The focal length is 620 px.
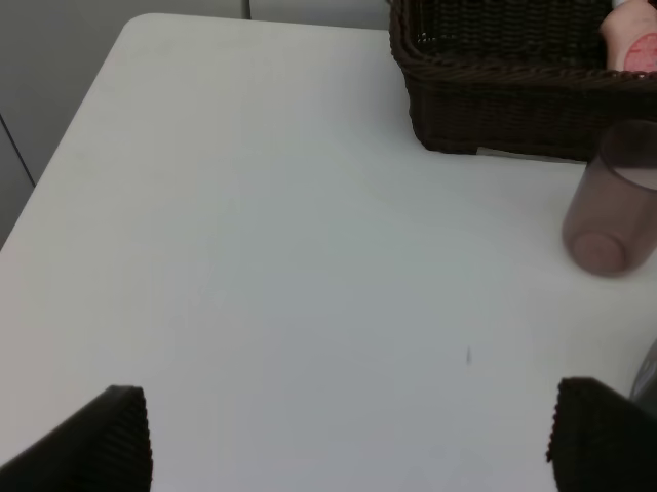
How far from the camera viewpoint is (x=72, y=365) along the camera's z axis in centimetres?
40.4

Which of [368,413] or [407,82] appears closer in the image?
[368,413]

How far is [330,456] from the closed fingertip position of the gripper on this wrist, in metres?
0.264

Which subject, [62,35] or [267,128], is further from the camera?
[62,35]

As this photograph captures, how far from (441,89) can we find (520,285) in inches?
6.23

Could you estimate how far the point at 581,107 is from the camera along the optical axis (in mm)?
472

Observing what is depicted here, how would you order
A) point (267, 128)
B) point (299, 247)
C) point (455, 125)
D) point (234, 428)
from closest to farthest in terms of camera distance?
point (234, 428)
point (299, 247)
point (455, 125)
point (267, 128)

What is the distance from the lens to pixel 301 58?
616mm

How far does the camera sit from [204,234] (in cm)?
47.5

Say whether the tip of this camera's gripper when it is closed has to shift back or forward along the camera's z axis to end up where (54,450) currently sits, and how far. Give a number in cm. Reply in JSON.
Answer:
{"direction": "back", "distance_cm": 3.1}

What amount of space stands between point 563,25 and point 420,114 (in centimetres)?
19.6

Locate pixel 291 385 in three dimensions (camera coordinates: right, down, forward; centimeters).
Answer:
(-2.7, 8.7, 39.8)

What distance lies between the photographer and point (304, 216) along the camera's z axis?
1.605 ft

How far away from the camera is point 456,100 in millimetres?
482

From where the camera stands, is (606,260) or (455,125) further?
(455,125)

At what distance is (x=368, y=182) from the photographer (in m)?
0.514

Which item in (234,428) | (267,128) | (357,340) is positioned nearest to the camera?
(234,428)

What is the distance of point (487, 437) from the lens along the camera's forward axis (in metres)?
0.381

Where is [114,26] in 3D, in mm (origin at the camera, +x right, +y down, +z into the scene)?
(-237, -243, 681)

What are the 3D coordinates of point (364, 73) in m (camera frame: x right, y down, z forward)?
(0.031, -0.172, 0.605)

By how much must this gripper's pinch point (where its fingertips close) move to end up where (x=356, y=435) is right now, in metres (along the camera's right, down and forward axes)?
(0.011, 0.082, 0.256)

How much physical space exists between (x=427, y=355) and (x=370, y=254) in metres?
0.092

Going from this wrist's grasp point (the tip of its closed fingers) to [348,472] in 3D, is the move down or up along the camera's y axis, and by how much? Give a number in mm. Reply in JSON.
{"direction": "down", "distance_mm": 99}

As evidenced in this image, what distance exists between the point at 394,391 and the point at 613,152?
0.219 meters

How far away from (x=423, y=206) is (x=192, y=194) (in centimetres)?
18.6

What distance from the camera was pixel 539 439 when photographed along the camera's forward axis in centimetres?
38.1

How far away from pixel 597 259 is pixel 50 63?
24.52 inches
